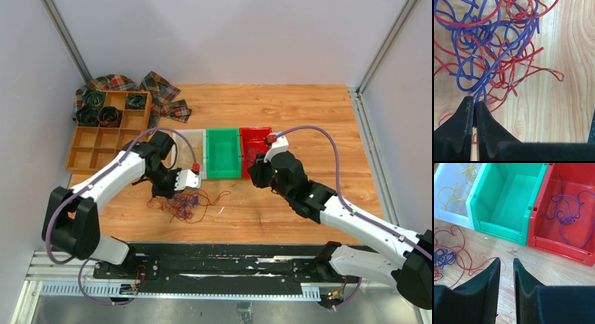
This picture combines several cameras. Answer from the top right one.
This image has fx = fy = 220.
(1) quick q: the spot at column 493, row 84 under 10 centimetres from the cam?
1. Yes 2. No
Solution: 2
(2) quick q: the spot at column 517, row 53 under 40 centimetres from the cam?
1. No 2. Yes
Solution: 2
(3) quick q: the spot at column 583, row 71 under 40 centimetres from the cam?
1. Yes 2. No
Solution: 1
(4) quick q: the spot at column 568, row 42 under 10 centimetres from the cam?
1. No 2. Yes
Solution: 1
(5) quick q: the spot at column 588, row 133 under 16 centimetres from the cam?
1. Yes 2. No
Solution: 2
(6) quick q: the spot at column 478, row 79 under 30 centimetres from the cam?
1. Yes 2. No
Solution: 1
